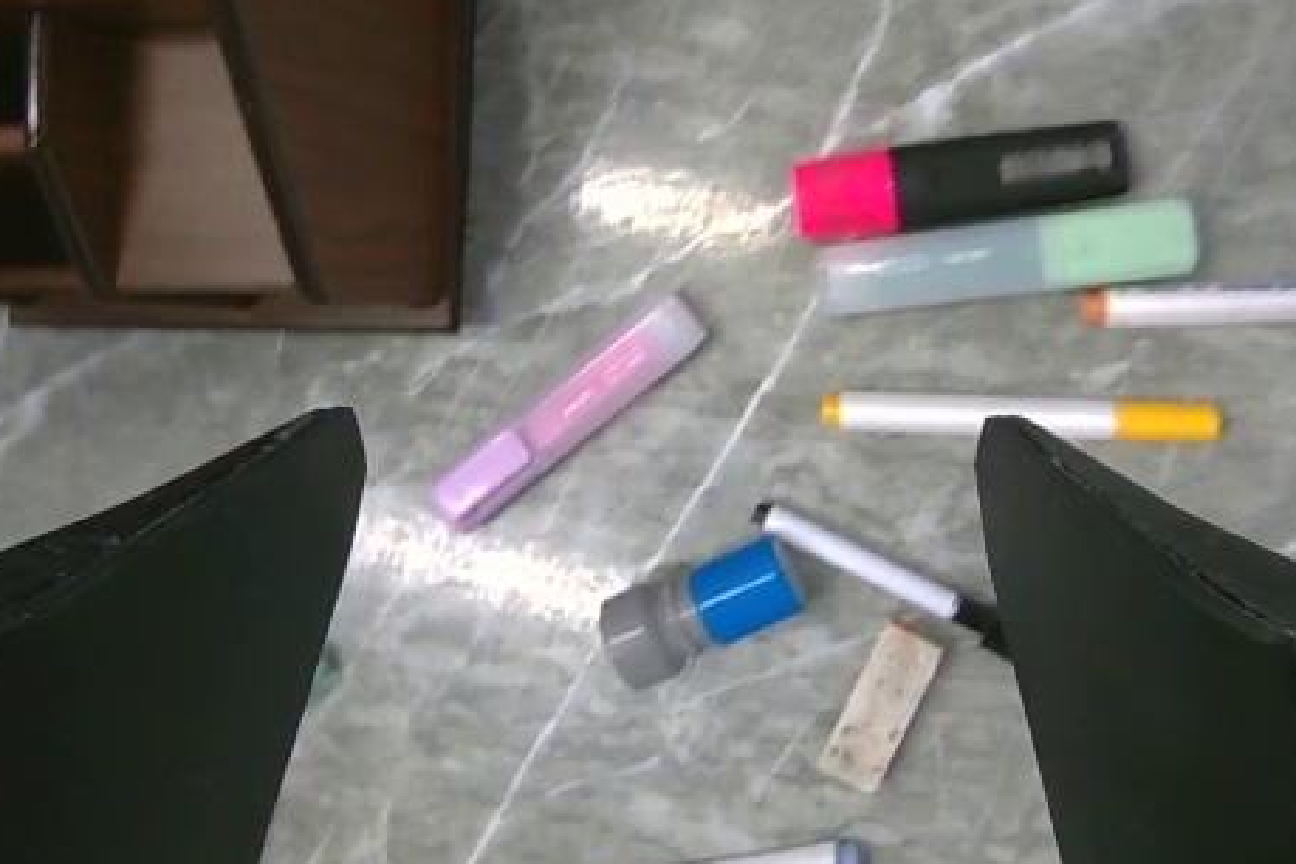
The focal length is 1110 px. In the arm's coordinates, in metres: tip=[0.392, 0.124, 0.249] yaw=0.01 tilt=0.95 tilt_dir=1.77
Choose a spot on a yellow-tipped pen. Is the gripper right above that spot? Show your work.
Yellow-tipped pen: at (936, 416)
Spot straight below the gripper: (870, 389)
Error right in the image ≈ 0.021 m
Error up in the image ≈ -0.008 m
Image right, in the arm's axes = (cos(yaw), sin(yaw)) = (cos(0.01), sin(0.01)) = (1.000, 0.010)
Image up, in the arm's axes = (-sin(yaw), cos(yaw)) = (-0.010, 1.000)
Move = error right * image right + error up * image up = 0.021 * (1.000, 0.010) + (-0.008) * (-0.010, 1.000) = (0.021, -0.008) m
New position = tip + move = (0.392, 0.124) + (0.021, -0.008) = (0.413, 0.116) m
Length of the move = sqrt(0.021^2 + (-0.008)^2) = 0.022 m
Lined up (within 0.02 m)? 0.022 >= 0.02, so no
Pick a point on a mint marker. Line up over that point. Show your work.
Mint marker: at (1012, 258)
Spot straight below the gripper: (870, 389)
Error right in the image ≈ 0.046 m
Error up in the image ≈ 0.042 m
Image right, in the arm's axes = (cos(yaw), sin(yaw)) = (cos(0.01), sin(0.01)) = (1.000, 0.010)
Image up, in the arm's axes = (-sin(yaw), cos(yaw)) = (-0.010, 1.000)
Move = error right * image right + error up * image up = 0.046 * (1.000, 0.010) + 0.042 * (-0.010, 1.000) = (0.046, 0.042) m
New position = tip + move = (0.392, 0.124) + (0.046, 0.042) = (0.438, 0.166) m
Length of the move = sqrt(0.046^2 + 0.042^2) = 0.062 m
Already lined up (within 0.02 m)? 0.062 >= 0.02, so no
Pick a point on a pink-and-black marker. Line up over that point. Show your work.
Pink-and-black marker: at (961, 179)
Spot straight below the gripper: (870, 389)
Error right in the image ≈ 0.031 m
Error up in the image ≈ 0.067 m
Image right, in the arm's axes = (cos(yaw), sin(yaw)) = (cos(0.01), sin(0.01)) = (1.000, 0.010)
Image up, in the arm's axes = (-sin(yaw), cos(yaw)) = (-0.010, 1.000)
Move = error right * image right + error up * image up = 0.031 * (1.000, 0.010) + 0.067 * (-0.010, 1.000) = (0.030, 0.067) m
New position = tip + move = (0.392, 0.124) + (0.030, 0.067) = (0.422, 0.191) m
Length of the move = sqrt(0.030^2 + 0.067^2) = 0.073 m
Already lined up (within 0.02 m)? 0.073 >= 0.02, so no
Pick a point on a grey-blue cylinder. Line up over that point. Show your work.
Grey-blue cylinder: at (701, 611)
Spot straight below the gripper: (870, 389)
Error right in the image ≈ -0.052 m
Error up in the image ≈ -0.070 m
Image right, in the arm's axes = (cos(yaw), sin(yaw)) = (cos(0.01), sin(0.01)) = (1.000, 0.010)
Image up, in the arm's axes = (-sin(yaw), cos(yaw)) = (-0.010, 1.000)
Move = error right * image right + error up * image up = -0.052 * (1.000, 0.010) + (-0.070) * (-0.010, 1.000) = (-0.051, -0.071) m
New position = tip + move = (0.392, 0.124) + (-0.051, -0.071) = (0.341, 0.053) m
Length of the move = sqrt((-0.051)^2 + (-0.071)^2) = 0.087 m
Already lined up (within 0.02 m)? 0.087 >= 0.02, so no
